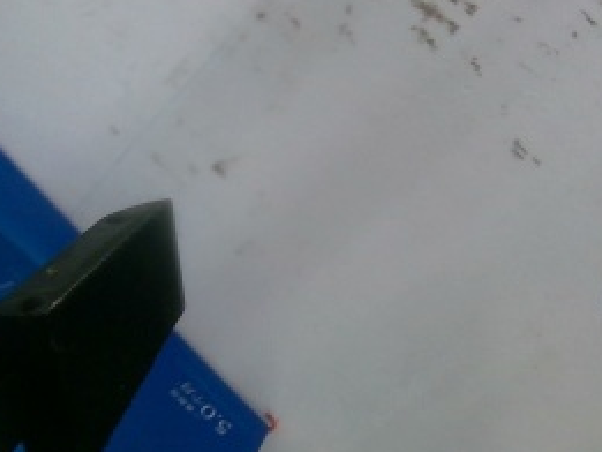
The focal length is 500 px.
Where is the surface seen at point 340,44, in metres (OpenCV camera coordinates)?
(0.019, -0.085, 0.232)

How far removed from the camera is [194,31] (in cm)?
24.4

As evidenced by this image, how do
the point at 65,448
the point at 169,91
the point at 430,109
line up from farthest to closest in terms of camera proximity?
the point at 169,91 > the point at 430,109 > the point at 65,448

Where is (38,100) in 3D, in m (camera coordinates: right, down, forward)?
(-0.133, -0.064, 0.264)

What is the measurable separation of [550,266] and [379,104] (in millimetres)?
113

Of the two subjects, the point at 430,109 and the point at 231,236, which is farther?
the point at 231,236

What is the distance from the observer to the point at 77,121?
0.861 feet

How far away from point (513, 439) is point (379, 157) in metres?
0.158

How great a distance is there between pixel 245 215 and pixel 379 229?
0.220 ft

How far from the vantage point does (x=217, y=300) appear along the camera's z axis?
0.264 metres

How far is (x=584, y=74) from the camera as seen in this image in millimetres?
214

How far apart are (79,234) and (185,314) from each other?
0.068 m

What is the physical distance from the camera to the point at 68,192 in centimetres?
27.0

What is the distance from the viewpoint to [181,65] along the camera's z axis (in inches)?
9.75

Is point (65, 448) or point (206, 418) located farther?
point (206, 418)

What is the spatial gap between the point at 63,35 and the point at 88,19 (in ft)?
0.052

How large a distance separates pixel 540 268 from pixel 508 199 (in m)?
0.037

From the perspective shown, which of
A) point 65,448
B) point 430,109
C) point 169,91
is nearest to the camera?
point 65,448

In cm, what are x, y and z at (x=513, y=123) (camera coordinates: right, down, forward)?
(9.9, -4.8, 22.3)

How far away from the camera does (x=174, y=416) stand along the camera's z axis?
8.84 inches

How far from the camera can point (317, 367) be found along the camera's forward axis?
26.1 cm

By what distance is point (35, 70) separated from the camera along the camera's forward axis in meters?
0.262

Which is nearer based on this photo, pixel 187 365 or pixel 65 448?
pixel 65 448
